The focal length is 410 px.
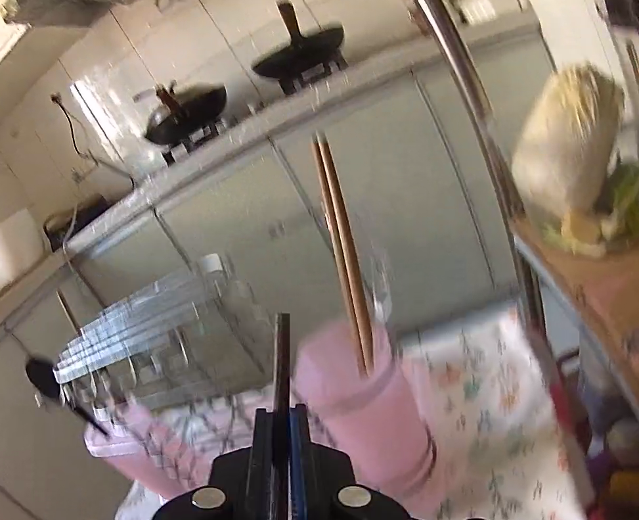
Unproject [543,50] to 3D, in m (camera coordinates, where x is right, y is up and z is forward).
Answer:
(0.579, 0.550, 0.822)

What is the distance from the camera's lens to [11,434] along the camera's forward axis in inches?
28.09

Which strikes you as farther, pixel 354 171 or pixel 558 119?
pixel 354 171

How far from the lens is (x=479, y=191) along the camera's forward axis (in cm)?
100.9

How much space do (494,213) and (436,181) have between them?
0.626ft

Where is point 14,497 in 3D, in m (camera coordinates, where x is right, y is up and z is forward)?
(-0.722, -0.545, 0.630)

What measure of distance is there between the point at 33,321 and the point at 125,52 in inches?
44.48

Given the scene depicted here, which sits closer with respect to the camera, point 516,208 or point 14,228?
point 516,208

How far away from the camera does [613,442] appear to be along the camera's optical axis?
1.581 ft

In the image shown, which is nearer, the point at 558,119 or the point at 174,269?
the point at 558,119

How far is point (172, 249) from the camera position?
1132mm

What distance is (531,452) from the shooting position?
25.4 centimetres

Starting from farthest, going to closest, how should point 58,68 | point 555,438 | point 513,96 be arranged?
point 58,68, point 513,96, point 555,438

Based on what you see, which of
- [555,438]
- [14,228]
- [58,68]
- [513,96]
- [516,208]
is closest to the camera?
[555,438]

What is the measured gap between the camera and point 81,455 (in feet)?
2.92

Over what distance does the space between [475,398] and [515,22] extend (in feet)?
3.06

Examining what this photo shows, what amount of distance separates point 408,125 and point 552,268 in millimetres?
633

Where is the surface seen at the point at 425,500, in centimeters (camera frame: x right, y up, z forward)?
(8.2, -17.1, 25.1)

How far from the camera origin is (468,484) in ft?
0.88

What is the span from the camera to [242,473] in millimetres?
86

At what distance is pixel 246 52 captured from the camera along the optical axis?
1389mm

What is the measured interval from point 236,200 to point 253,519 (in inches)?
40.71

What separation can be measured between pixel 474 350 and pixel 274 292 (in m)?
0.85
